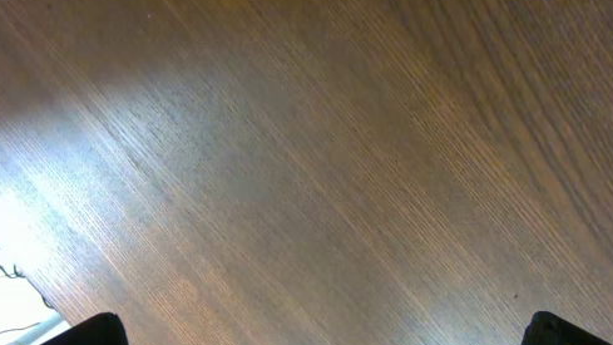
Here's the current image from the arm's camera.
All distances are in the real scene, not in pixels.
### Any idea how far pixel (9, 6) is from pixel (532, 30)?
It comes to 33.7 cm.

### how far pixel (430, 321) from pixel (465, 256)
Estimated: 5.2 cm.

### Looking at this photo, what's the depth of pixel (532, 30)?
19.8 cm.

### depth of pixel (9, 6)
Somewhere near 29.8 cm.

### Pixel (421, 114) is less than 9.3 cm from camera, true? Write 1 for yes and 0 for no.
0

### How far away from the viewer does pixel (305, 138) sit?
It's roughly 25.1 cm from the lens.

